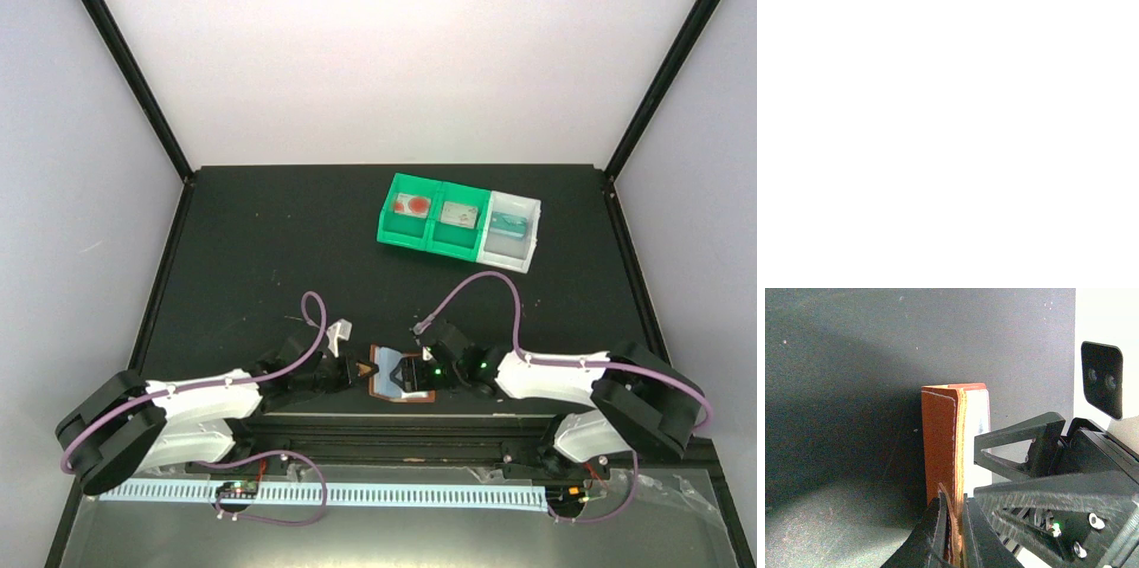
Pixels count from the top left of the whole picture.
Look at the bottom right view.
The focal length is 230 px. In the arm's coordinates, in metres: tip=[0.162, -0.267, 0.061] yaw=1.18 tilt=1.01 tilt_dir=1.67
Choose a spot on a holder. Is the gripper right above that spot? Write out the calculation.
Holder: pixel (939, 434)
Spot straight below the gripper: (875, 486)
Offset right in the image ≈ 0.001 m
Offset up in the image ≈ 0.031 m
Image right, in the arm's axes = (cos(yaw), sin(yaw)) = (cos(1.18), sin(1.18)) = (0.381, 0.925)
Image up, in the arm's axes = (-sin(yaw), cos(yaw)) = (-0.925, 0.381)
Move = offset right × image right + offset up × image up = 0.001 × (0.381, 0.925) + 0.031 × (-0.925, 0.381) = (-0.028, 0.013) m
Target = tip + move = (0.162, -0.267) + (-0.028, 0.013) = (0.134, -0.254) m
Distance to move = √((-0.028)² + 0.013²) = 0.031 m
Lined up (within 0.02 m)? 0.031 ≥ 0.02, so no
